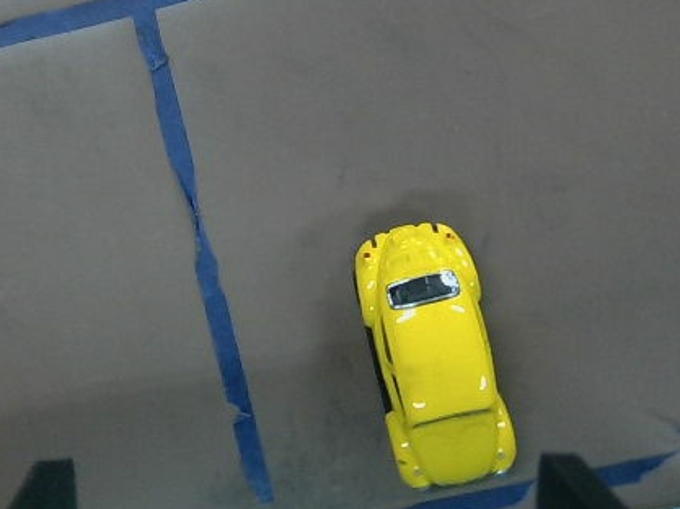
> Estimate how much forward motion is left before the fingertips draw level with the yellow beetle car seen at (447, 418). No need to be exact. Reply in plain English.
12 cm along the approach axis.
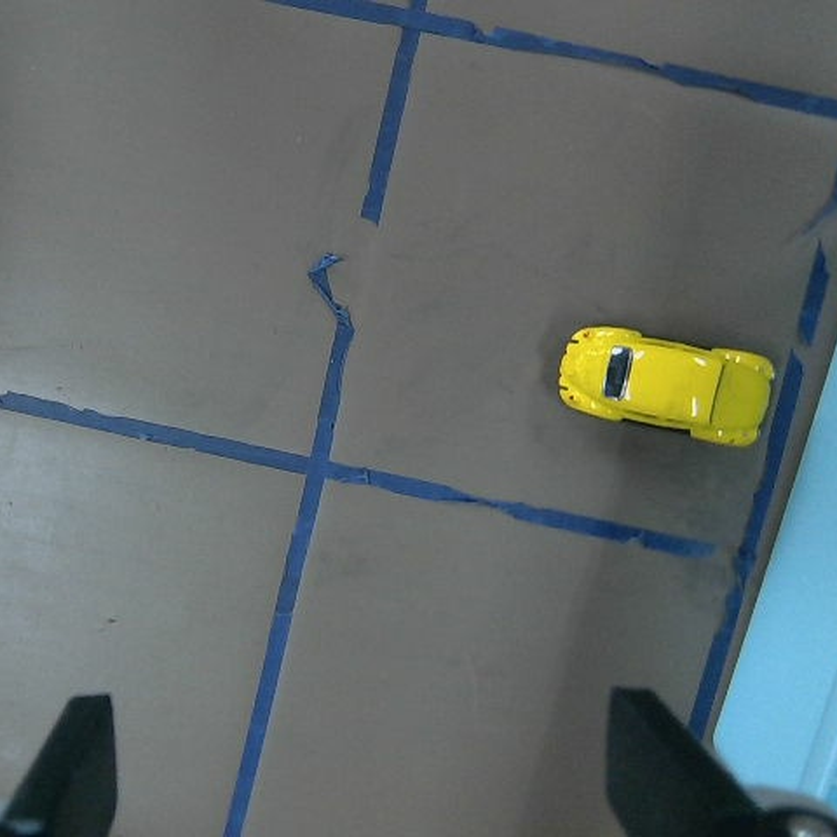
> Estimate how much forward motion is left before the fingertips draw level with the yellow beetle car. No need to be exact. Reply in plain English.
25 cm along the approach axis.
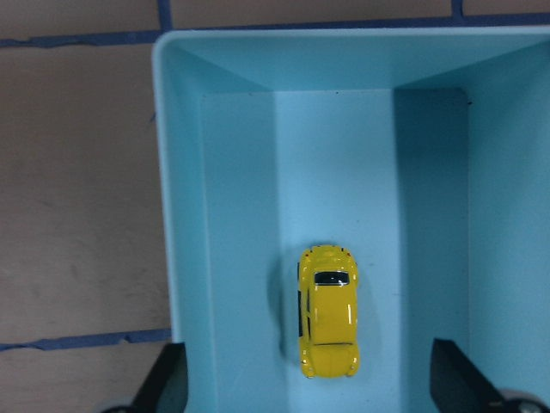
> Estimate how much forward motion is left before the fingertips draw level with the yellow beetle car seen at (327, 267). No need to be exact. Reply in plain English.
13 cm along the approach axis.
